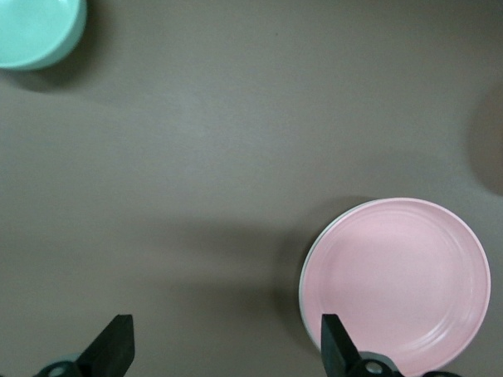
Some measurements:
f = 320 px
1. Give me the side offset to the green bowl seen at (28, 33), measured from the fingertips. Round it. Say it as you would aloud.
Left twenty-one centimetres.
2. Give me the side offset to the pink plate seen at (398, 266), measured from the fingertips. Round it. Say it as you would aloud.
Right eighteen centimetres.
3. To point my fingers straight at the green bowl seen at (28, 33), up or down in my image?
Up.
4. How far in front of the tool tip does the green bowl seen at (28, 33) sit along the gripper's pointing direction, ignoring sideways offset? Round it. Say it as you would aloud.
Seventeen centimetres.
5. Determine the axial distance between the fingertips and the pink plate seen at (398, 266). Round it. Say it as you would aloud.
Nineteen centimetres.
